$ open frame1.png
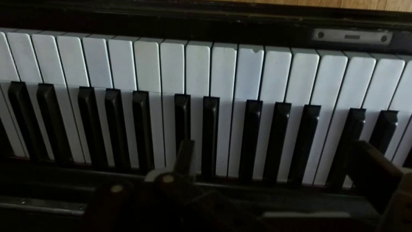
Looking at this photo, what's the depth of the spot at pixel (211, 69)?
25.7cm.
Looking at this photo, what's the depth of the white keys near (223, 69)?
25.5cm.
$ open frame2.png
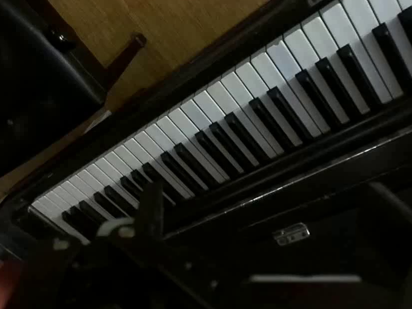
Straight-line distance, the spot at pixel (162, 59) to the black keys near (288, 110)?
84.1cm.
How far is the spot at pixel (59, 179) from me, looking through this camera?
62.9cm.
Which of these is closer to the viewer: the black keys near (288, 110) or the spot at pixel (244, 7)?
The black keys near (288, 110).
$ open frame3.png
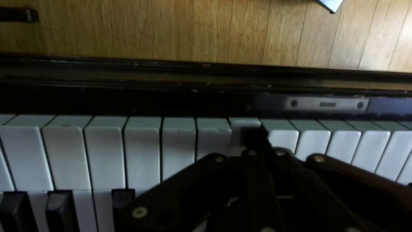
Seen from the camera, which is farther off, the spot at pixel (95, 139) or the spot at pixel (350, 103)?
The spot at pixel (350, 103).
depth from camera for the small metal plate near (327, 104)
17.7cm.
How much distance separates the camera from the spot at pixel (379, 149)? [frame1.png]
26.5cm.
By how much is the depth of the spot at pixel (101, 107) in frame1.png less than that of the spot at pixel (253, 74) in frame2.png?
18.0cm.
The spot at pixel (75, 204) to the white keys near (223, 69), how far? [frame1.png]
21.1cm.
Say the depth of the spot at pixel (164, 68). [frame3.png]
19.2cm.
